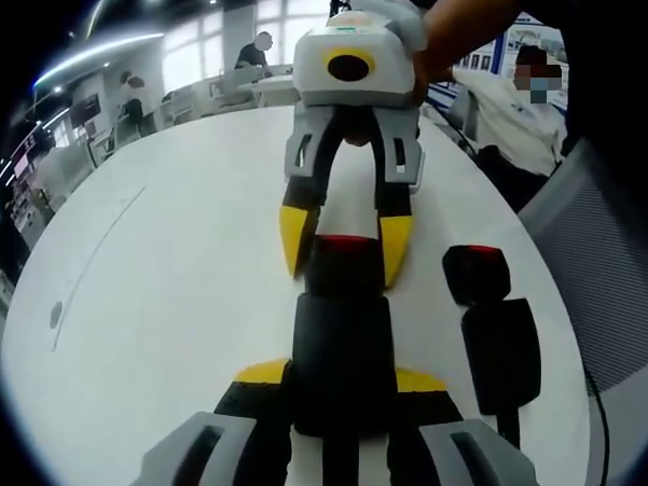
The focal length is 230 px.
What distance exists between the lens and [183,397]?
9.5 cm

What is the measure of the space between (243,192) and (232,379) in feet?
0.64

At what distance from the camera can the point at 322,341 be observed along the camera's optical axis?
100 millimetres

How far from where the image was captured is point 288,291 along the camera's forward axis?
0.15 m

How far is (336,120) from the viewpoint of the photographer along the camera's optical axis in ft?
0.52

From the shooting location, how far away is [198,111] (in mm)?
3403

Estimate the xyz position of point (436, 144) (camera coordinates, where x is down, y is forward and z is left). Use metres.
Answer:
(-0.199, 0.384, -0.218)

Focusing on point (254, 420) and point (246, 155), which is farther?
point (246, 155)

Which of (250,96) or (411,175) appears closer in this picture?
(411,175)

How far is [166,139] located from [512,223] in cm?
78.8

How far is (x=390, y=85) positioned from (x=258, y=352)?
18.7 cm

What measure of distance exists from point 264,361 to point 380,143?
0.17 metres

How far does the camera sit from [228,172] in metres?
0.28

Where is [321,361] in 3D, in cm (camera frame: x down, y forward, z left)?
(5.3, 9.3, 0.1)

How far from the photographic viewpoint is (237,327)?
13.4 cm

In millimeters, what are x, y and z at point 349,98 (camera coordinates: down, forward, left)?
(-105, 140, -17)

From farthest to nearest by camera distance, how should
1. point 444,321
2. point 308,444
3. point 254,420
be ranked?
point 444,321 → point 308,444 → point 254,420

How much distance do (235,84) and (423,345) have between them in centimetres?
439.1

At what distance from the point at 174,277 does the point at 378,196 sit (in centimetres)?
17.3

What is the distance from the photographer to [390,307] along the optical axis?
0.14m

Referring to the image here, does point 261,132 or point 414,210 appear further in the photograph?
point 261,132

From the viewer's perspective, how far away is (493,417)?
0.08m

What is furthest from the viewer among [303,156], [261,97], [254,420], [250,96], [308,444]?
[250,96]
